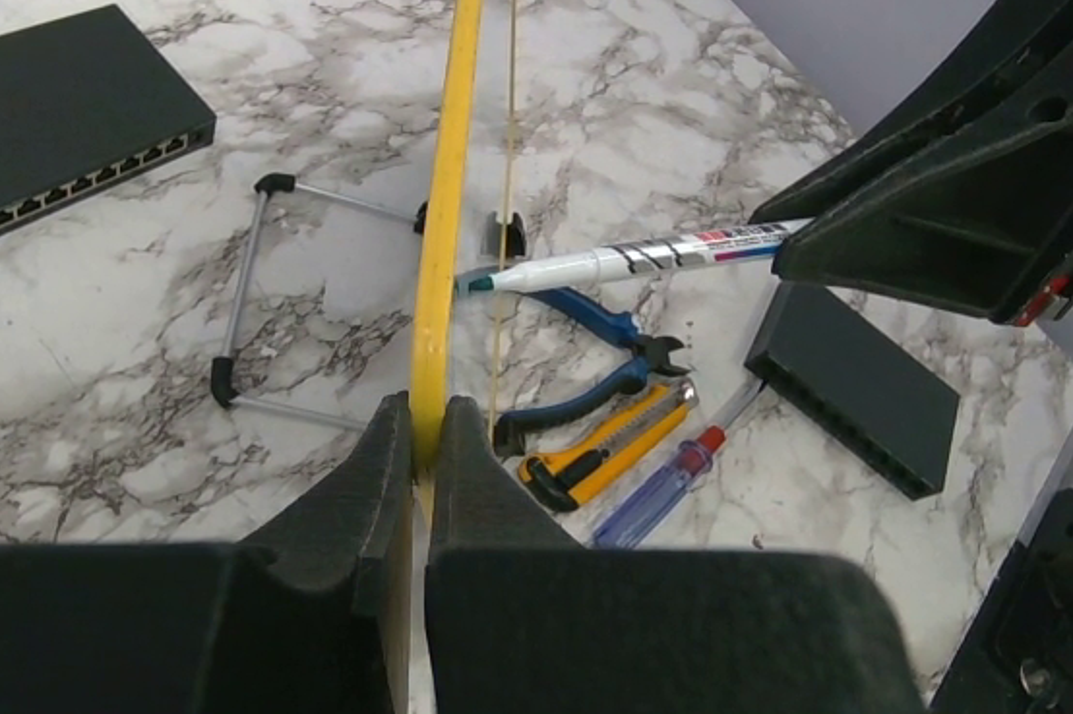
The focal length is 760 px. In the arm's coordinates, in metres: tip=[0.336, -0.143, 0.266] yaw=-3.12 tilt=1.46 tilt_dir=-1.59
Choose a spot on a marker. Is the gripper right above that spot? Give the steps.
Marker: at (742, 242)
Where the gripper would land: (433, 414)
Error right in the image ≈ 0.089 m
Error up in the image ≈ 0.067 m
Image right, in the arm's axes = (cos(yaw), sin(yaw)) = (cos(-3.12), sin(-3.12)) = (-1.000, -0.022)
Image up, in the arm's axes = (-sin(yaw), cos(yaw)) = (0.022, -1.000)
Move = error right * image right + error up * image up = 0.089 * (-1.000, -0.022) + 0.067 * (0.022, -1.000) = (-0.088, -0.069) m
Goal = tip + move = (0.336, -0.143) + (-0.088, -0.069) = (0.248, -0.212) m
Distance to move = sqrt((-0.088)^2 + (-0.069)^2) = 0.112 m
Lined up (within 0.02 m)? 0.112 >= 0.02, so no
